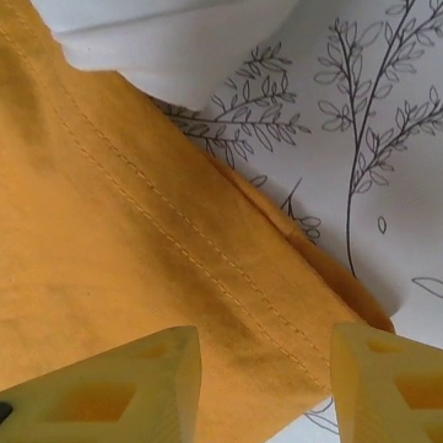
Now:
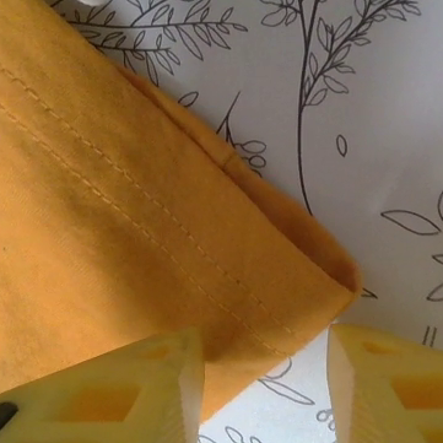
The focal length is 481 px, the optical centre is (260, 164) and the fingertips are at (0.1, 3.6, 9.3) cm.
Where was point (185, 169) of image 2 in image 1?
[256, 238]
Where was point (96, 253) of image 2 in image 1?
[181, 303]
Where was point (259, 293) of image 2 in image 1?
[309, 333]
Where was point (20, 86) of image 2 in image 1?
[132, 168]
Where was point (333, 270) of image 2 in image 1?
[369, 319]
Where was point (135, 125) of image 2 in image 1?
[218, 201]
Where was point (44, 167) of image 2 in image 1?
[146, 232]
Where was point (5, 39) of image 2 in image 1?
[123, 131]
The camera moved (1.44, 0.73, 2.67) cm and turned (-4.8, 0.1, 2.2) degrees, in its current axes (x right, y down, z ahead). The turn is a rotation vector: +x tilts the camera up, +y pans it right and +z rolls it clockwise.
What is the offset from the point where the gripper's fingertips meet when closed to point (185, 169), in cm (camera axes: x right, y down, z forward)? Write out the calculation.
In image 1: (256, 238)
Lens distortion: small
Without the rotation = (256, 238) rotated by (4.8, -0.1, -2.2) degrees = (257, 197)
Disparity in x = 257 - 185 = 72 px
Pixels from centre = 257 - 260 = -3 px
Depth = (focal length · move right - pixels from centre · move ahead) / disparity = (481 · 1.44 - (-3) · 2.67) / 72 = (692.64 - (-8.01)) / 72 = 700.65 / 72 = 9.7 cm
Right of the camera = (x - centre x) · depth / focal length = (185 - 260) · 9.7 / 481 = -1.5 cm
Down from the camera = (y - centre y) · depth / focal length = (169 - 164) · 9.7 / 481 = 0.1 cm
Offset = (right, down, depth) - fingertips = (-1.5, 0.1, 9.7) - (0.1, 3.6, 9.3) = (-1.6, -3.5, 0.4) cm
Would the fingertips close on that exact spot? no
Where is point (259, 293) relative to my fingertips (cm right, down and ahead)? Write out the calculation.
In image 1: (309, 333)
Lens distortion: small
Without the rotation = (309, 333) rotated by (4.8, -0.1, -2.2) degrees = (312, 287)
Disparity in x = 312 - 259 = 53 px
Pixels from centre = 312 - 260 = 52 px
Depth = (focal length · move right - pixels from centre · move ahead) / disparity = (481 · 1.44 - 52 · 2.67) / 53 = (692.64 - 138.84) / 53 = 553.8 / 53 = 10.4 cm
Right of the camera = (x - centre x) · depth / focal length = (259 - 260) · 10.4 / 481 = 0.0 cm
Down from the camera = (y - centre y) · depth / focal length = (293 - 164) · 10.4 / 481 = 2.8 cm
Offset = (right, down, depth) - fingertips = (0.0, 2.8, 10.4) - (0.1, 3.6, 9.3) = (-0.1, -0.8, 1.1) cm
Would the fingertips close on that exact spot? maybe
